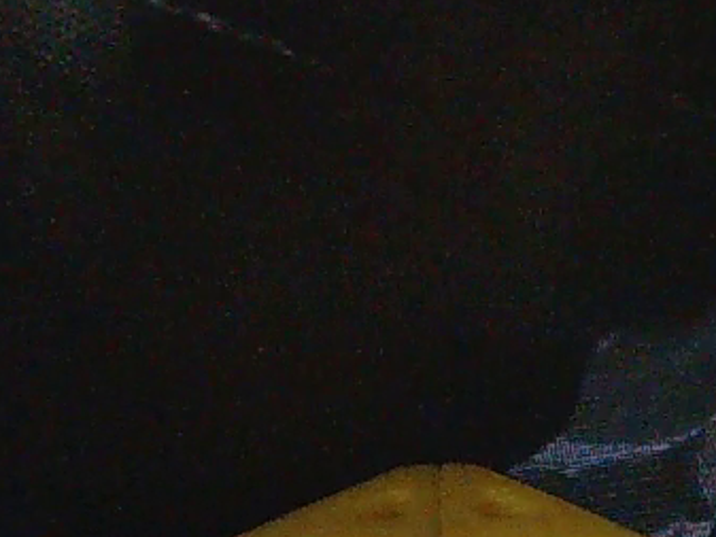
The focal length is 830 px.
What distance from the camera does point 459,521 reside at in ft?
0.26

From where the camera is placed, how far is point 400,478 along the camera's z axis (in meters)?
0.09

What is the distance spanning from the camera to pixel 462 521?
3.06 inches

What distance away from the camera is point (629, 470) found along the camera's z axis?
11.9 centimetres

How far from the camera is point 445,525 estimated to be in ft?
0.25
